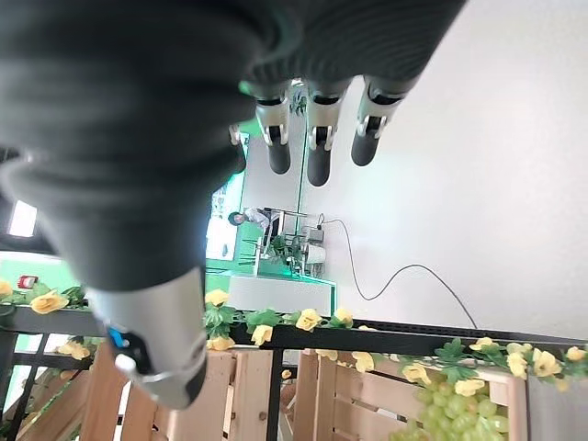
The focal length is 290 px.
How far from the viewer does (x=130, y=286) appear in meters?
0.07

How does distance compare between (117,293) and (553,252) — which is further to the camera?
(553,252)

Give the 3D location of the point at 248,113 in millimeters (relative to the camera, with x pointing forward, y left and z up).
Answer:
(65, 7, 27)

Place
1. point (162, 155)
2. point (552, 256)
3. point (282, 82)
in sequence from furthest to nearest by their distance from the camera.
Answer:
point (552, 256), point (282, 82), point (162, 155)

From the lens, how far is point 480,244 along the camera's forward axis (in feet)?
4.08

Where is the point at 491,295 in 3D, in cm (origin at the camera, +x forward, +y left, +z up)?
(115.9, -83.9, -24.2)

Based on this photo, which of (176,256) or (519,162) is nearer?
(176,256)

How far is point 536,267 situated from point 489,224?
0.26 meters

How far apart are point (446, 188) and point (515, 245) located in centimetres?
47.1

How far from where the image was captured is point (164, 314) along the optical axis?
7.2cm

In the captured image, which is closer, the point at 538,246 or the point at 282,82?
the point at 282,82

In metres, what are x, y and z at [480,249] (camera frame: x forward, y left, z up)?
(1.239, -0.850, -0.064)

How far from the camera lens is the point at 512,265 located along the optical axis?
1.10 metres

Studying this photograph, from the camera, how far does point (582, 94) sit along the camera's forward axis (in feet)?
3.18

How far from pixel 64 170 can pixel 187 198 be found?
0.069 ft

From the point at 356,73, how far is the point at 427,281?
63.51 inches

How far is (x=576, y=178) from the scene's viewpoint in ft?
3.11

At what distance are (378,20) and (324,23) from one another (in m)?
0.01

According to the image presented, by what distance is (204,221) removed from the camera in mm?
68

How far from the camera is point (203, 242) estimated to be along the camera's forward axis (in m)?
0.07

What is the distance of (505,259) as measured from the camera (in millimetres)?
1126

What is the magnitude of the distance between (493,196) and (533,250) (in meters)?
0.29

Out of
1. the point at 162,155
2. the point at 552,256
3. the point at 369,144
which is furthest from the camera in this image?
the point at 552,256
